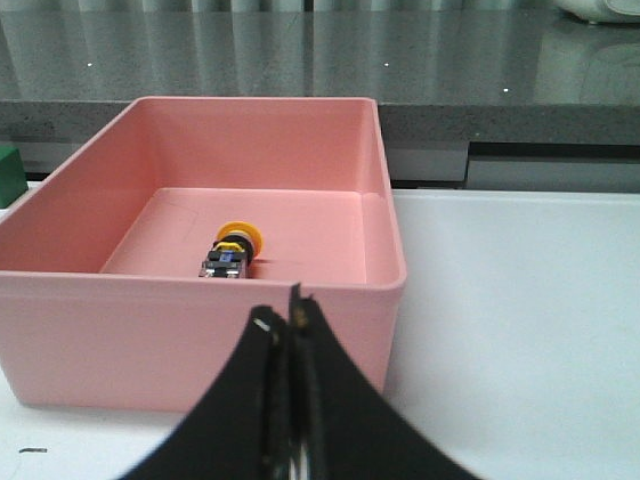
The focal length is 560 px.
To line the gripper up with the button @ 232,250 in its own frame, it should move 3.8 centimetres left and 11.6 centimetres down.
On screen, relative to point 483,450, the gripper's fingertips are higher.
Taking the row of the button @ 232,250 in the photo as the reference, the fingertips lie below it.
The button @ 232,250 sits 30.5 centimetres from the gripper's fingertips.
